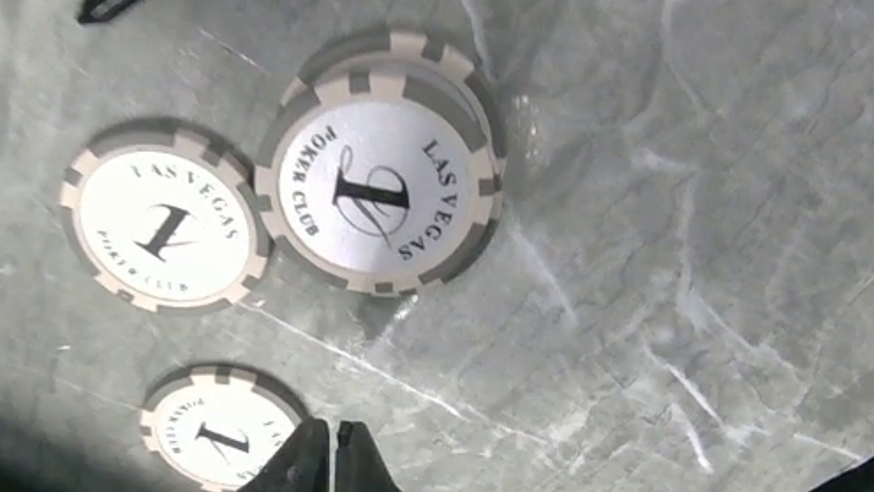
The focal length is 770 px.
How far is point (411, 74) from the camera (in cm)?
11.8
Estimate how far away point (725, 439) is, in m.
0.17
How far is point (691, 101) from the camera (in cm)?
12.4
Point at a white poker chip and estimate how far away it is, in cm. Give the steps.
Pixel: (168, 235)
Opposite edges: (136, 125), (192, 311)
Size in pixels = √((192 − 136)² + (311 − 125)²) = 194 px
Physical size ≈ 3.8 cm
Distance from the camera = focal length × physical size ÷ size in pixels = 770 × 3.8 ÷ 194 = 15.1 cm
